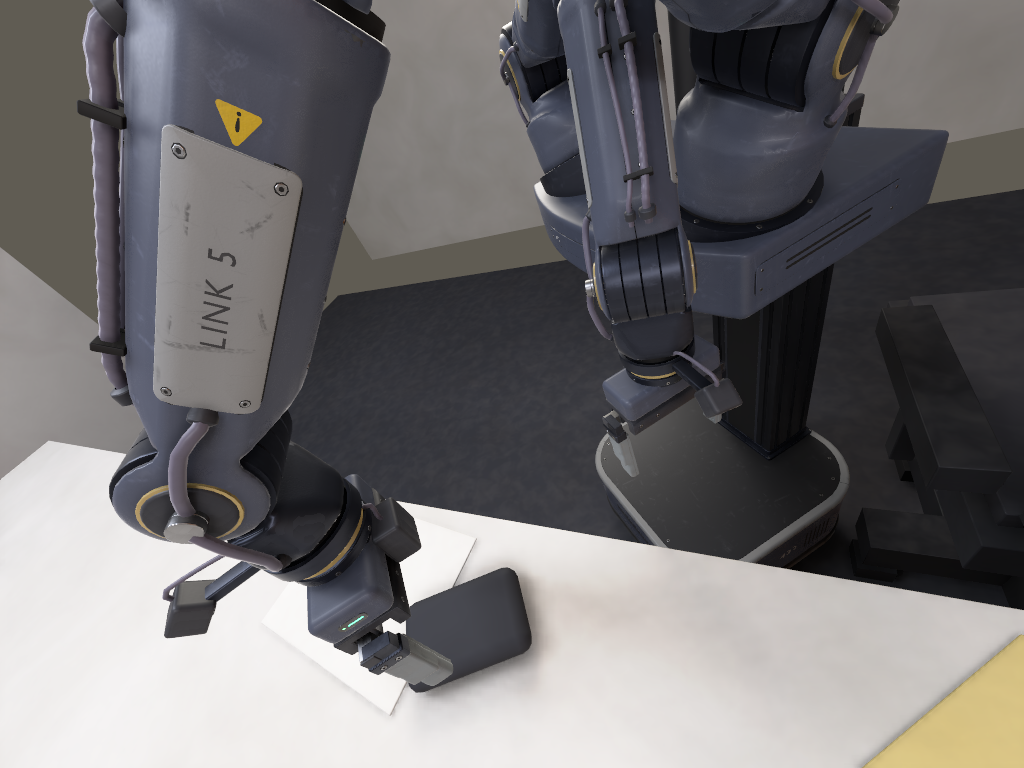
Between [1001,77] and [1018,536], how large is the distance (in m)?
2.510

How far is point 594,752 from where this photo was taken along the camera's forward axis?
1.172 ft

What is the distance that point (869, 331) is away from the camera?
1422mm

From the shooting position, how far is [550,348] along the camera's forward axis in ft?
6.493

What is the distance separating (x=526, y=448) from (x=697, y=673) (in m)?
1.233

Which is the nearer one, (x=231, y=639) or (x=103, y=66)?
(x=103, y=66)

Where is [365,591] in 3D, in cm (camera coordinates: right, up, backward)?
(-9.0, -12.7, -25.3)

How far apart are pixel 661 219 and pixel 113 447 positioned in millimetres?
2835

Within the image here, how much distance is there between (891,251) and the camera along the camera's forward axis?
1.644 metres

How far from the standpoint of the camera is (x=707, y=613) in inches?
15.69

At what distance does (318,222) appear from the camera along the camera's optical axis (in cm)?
15.0

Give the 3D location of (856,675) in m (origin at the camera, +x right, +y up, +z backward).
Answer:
(0.279, -0.236, -0.334)

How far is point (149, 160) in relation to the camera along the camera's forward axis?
0.126m

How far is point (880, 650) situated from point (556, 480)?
3.690 feet

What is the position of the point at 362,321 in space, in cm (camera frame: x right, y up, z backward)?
(-107.3, 44.9, -295.9)

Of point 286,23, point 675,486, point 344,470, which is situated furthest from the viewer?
point 344,470

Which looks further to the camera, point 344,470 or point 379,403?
point 379,403

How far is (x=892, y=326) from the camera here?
2.061 ft

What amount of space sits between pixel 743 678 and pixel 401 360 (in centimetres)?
223.4

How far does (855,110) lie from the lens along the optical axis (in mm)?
540

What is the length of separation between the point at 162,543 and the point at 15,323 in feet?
6.376

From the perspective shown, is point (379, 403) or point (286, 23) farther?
point (379, 403)

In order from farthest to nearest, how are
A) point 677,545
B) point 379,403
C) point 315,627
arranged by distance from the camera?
point 379,403 > point 677,545 > point 315,627
